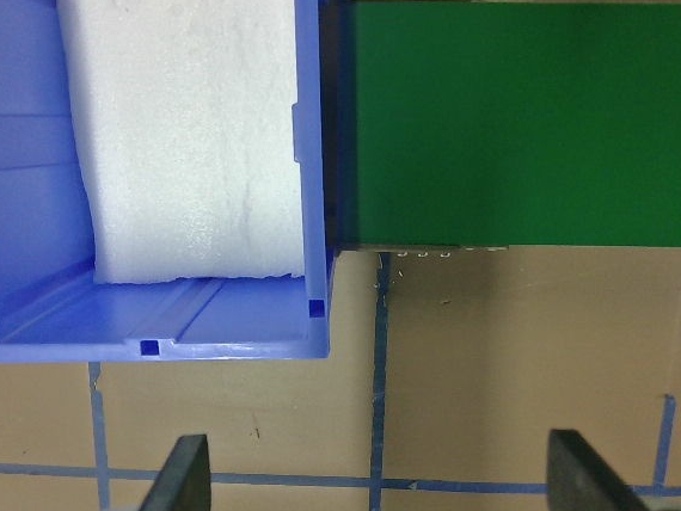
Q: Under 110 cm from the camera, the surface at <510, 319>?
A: Yes
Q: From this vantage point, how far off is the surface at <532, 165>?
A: That's 35.2 cm.
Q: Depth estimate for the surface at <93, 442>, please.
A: Approximately 48.3 cm.
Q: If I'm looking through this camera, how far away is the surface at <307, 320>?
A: Around 31.0 cm.
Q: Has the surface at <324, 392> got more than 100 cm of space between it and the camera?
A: No
